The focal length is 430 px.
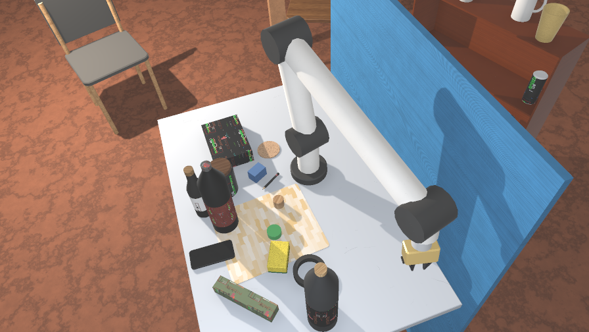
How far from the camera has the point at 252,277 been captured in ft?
4.372

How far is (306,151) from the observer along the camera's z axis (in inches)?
55.33

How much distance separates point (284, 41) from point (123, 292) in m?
1.698

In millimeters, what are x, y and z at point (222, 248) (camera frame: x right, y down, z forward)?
(-234, 269, 1395)

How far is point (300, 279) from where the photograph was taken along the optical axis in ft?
4.245

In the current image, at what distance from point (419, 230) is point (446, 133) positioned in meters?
0.302

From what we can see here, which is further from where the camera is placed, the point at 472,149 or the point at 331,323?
the point at 331,323

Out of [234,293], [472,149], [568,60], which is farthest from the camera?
[568,60]

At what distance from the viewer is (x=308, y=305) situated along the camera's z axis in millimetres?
1113

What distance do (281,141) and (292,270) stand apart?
56.1 cm

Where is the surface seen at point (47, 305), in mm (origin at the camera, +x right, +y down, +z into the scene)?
(-1278, 720, 2218)

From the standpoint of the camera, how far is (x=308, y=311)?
1.147 metres

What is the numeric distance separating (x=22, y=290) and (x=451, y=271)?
85.85 inches

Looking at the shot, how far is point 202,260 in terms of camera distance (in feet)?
4.502

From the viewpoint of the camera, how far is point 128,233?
8.082ft

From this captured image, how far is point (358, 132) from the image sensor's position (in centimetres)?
109.5

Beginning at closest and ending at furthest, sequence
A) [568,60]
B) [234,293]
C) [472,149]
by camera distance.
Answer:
[472,149] → [234,293] → [568,60]

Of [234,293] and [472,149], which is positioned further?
[234,293]

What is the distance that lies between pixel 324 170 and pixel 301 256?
344mm

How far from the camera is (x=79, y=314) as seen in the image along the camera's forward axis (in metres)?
2.175

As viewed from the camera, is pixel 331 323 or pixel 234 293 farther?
pixel 234 293

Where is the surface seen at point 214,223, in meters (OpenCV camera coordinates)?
(-0.262, 0.188, 1.403)

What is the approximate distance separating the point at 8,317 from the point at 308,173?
71.25 inches
